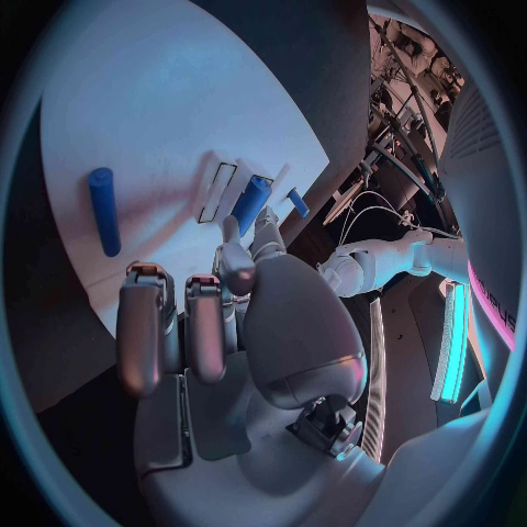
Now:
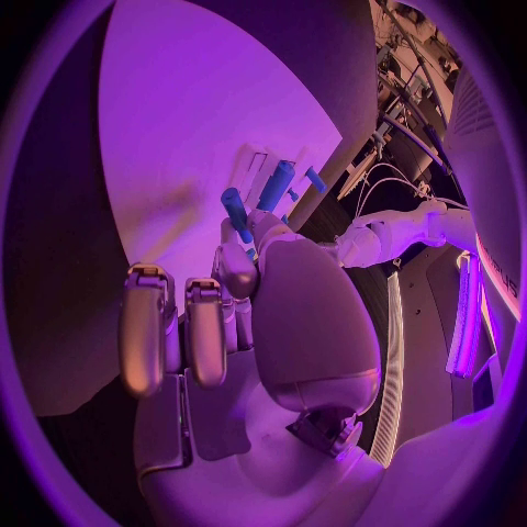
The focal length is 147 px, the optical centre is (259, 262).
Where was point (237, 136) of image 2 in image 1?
[201, 141]
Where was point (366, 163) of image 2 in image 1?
[352, 191]
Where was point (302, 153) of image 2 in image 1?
[283, 171]
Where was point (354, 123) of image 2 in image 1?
[342, 147]
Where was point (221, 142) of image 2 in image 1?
[180, 146]
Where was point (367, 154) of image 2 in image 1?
[353, 182]
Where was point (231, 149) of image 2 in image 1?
[193, 156]
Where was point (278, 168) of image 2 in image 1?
[251, 184]
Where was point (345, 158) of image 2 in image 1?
[331, 184]
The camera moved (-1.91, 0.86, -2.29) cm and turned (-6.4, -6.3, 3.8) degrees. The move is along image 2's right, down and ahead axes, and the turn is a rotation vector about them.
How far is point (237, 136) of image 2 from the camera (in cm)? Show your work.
Same point in image 1: (201, 141)
Lens distortion: too large to triangulate
Depth: about 10.8 cm
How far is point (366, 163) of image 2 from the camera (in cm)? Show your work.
Same point in image 1: (352, 191)
Lens distortion: too large to triangulate
Depth: about 114.6 cm
